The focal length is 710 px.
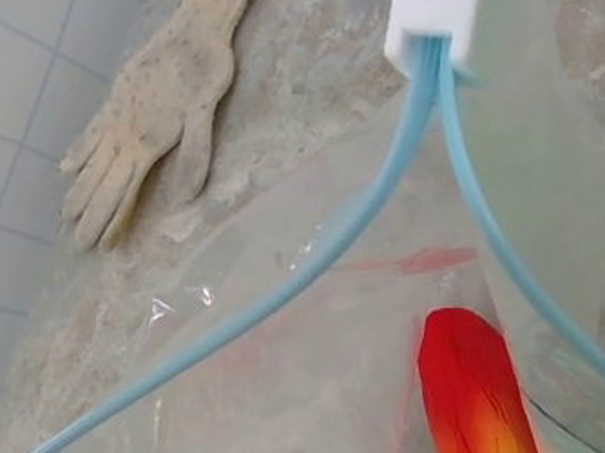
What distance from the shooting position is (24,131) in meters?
0.62

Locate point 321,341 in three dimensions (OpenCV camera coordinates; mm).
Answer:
(11, 64, 390)

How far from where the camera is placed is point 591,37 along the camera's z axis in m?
0.35

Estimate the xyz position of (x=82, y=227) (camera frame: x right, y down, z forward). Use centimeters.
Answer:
(-16.7, 0.2, 55.9)

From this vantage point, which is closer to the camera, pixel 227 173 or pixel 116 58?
pixel 227 173

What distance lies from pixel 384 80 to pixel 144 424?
26.5cm

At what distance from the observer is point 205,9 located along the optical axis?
53.2 centimetres

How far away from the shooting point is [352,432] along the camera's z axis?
1.177 feet

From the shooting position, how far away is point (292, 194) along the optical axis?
435 millimetres

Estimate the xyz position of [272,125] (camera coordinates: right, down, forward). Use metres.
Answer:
(-0.019, -0.064, 0.473)

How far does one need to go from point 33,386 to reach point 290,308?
0.25 meters

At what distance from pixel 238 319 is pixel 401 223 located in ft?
0.38

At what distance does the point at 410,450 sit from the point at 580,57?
8.33 inches

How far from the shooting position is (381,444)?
345mm

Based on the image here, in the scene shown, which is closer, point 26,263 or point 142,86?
point 142,86

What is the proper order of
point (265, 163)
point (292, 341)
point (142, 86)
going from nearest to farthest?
1. point (292, 341)
2. point (265, 163)
3. point (142, 86)

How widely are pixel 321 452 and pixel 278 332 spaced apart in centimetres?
7.6

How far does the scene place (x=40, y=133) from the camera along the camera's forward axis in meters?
0.64

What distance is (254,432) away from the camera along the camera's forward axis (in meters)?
0.40

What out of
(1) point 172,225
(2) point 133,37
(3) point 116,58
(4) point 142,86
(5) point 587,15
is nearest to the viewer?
(5) point 587,15

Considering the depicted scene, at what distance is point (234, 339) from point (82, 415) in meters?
0.15

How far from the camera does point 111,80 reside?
0.68m
